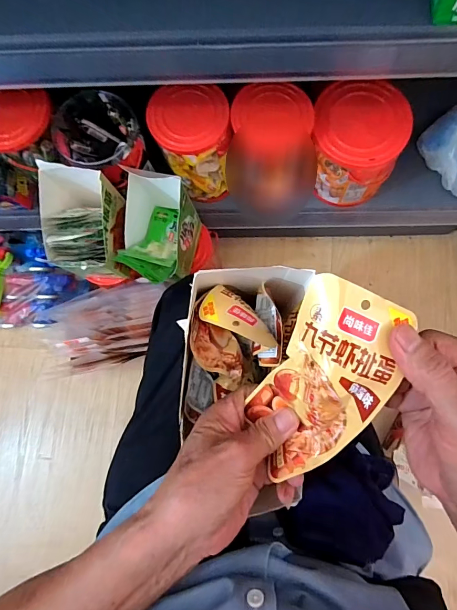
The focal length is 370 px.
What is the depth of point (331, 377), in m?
0.220
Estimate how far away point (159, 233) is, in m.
0.582
